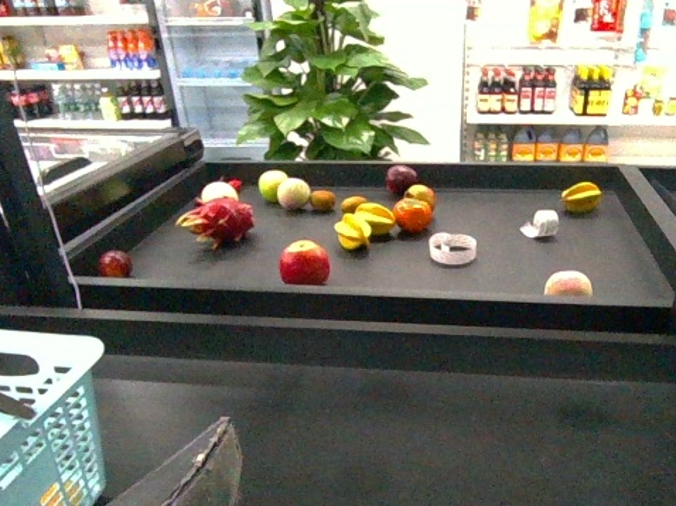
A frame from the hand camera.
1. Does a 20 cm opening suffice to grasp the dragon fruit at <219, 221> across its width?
yes
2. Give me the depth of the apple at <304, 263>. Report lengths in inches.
41.9 in
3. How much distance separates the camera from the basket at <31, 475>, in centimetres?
51.0 cm
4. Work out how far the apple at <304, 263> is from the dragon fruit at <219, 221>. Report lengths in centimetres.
29.3 cm
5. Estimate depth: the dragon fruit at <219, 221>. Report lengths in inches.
48.4 in
